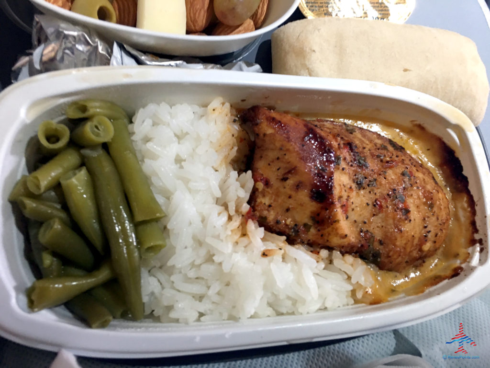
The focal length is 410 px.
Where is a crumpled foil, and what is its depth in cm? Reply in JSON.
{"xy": [92, 51], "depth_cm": 14.4}
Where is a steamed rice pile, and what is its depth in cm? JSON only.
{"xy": [222, 229], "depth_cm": 13.0}
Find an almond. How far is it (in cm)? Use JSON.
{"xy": [233, 28], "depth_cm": 16.3}
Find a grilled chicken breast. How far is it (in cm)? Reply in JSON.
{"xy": [343, 189], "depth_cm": 13.4}
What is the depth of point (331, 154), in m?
0.134
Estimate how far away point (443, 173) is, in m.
0.162
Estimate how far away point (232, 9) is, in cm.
15.6
